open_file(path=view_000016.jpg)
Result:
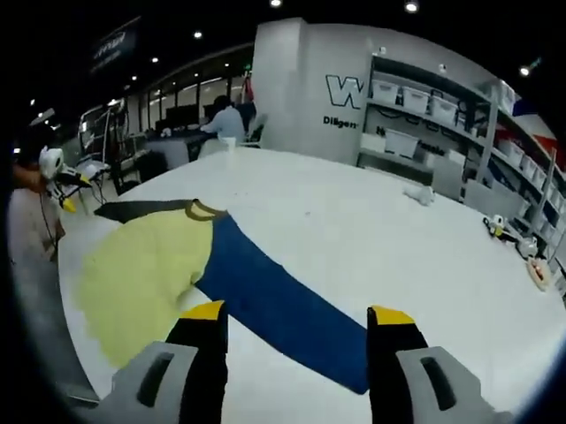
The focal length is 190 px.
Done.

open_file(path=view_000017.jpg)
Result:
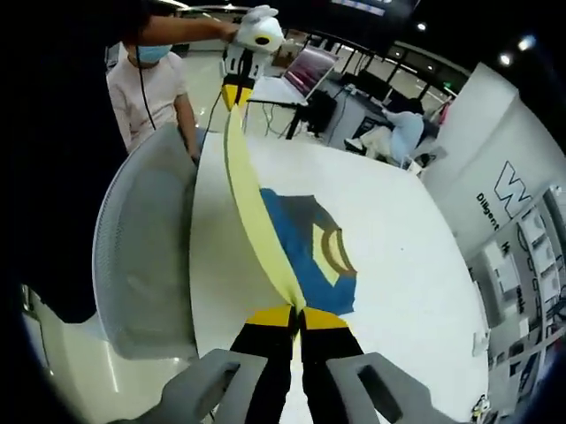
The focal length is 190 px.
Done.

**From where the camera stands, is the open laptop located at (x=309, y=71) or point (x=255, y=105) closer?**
open laptop located at (x=309, y=71)

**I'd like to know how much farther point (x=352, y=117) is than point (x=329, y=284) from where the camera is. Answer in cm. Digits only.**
160.6

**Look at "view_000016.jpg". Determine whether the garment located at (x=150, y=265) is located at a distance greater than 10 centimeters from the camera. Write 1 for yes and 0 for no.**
1

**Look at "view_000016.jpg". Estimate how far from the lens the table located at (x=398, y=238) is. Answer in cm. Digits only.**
41.8

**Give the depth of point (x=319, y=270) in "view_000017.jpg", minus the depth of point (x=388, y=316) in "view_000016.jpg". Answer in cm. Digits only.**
30.4

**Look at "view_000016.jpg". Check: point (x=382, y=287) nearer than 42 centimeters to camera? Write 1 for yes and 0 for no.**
1

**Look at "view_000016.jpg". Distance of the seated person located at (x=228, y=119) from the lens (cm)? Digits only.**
185.8

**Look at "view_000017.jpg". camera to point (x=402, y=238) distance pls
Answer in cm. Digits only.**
56.5

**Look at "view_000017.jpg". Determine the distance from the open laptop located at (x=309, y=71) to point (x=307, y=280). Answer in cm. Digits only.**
77.1

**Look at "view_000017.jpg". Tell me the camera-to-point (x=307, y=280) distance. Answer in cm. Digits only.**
36.7

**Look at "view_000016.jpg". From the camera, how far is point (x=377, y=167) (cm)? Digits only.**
218.1

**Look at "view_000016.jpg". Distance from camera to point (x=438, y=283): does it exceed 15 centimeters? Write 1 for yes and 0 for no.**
1

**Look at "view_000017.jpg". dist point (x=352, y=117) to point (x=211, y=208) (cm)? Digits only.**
222.6

